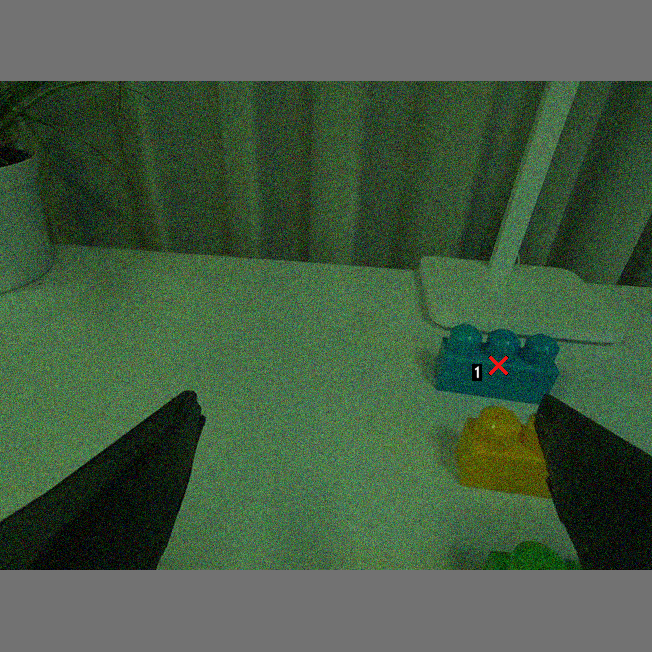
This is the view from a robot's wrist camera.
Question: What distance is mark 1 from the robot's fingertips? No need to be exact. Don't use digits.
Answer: two hundred seventy-five millimetres

